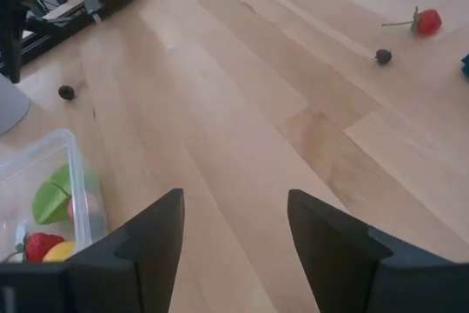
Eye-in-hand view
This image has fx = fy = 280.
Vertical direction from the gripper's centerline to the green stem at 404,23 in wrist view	up
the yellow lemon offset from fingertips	left: 157mm; down: 122mm; forward: 117mm
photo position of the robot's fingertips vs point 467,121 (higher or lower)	lower
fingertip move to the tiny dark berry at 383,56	right: 167mm; up: 50mm; forward: 218mm
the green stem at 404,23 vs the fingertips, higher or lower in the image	higher
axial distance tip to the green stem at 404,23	256mm
